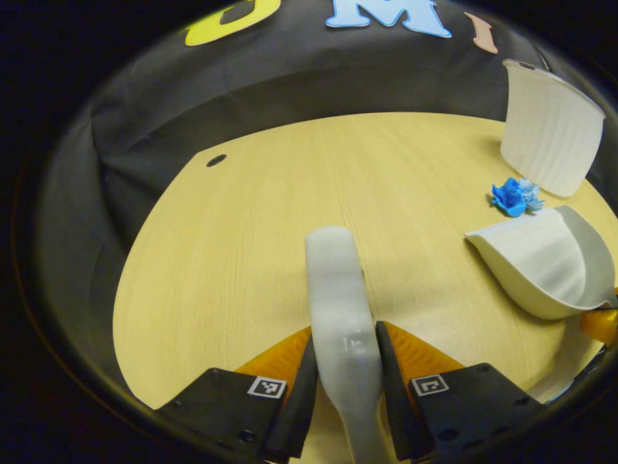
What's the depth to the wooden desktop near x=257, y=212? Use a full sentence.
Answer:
Seen from the camera, the wooden desktop near x=257, y=212 lies at a depth of 28.3 centimeters.
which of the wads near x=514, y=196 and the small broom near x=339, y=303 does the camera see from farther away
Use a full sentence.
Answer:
Comparing the wads near x=514, y=196 with the small broom near x=339, y=303, the object at greater depth is the wads.
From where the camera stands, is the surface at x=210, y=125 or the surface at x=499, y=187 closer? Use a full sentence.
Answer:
Of the surface at x=210, y=125 and the surface at x=499, y=187, the lower depth value goes to the surface at x=499, y=187.
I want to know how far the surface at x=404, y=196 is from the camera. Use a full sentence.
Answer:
The z-distance from the camera to the surface at x=404, y=196 is 24.0 centimeters.
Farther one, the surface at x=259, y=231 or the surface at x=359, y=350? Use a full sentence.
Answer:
Of the surface at x=259, y=231 and the surface at x=359, y=350, the one farther from the camera is the surface at x=259, y=231.
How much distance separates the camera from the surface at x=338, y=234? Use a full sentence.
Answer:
In camera coordinates, the surface at x=338, y=234 has a depth of 14.3 centimeters.
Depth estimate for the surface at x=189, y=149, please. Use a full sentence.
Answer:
Relative to the camera, the surface at x=189, y=149 sits at a depth of 54.5 centimeters.
